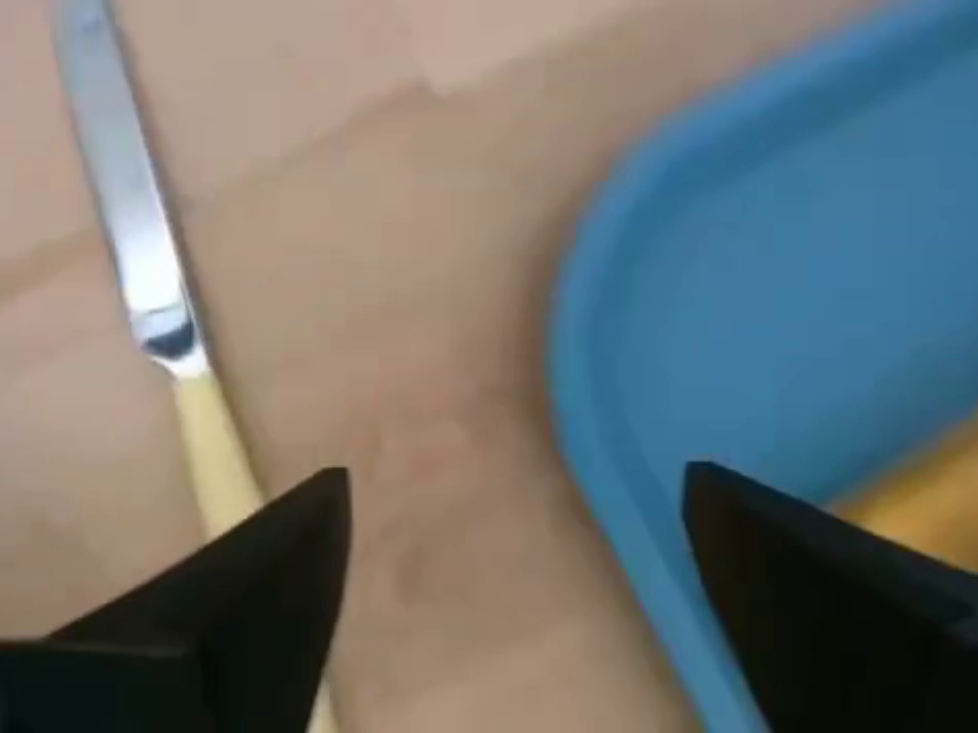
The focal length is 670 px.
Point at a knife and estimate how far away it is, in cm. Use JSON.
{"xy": [138, 260], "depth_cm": 17.1}
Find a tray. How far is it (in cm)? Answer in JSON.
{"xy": [754, 260], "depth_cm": 18.6}
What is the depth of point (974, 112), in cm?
18.6
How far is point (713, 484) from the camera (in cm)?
9.6
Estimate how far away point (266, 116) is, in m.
0.174
